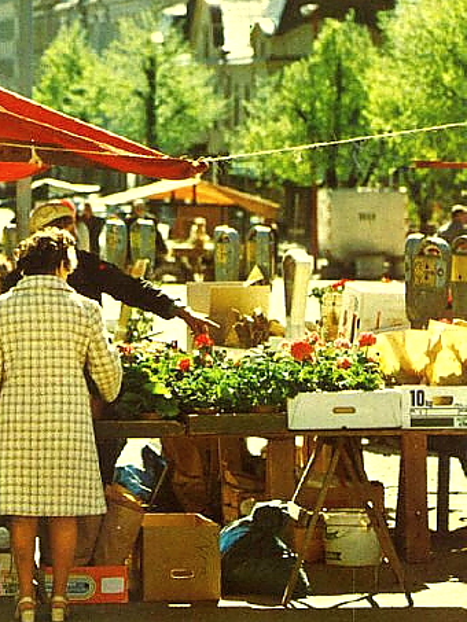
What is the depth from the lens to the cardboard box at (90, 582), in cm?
937.5
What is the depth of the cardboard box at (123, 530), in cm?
941.4
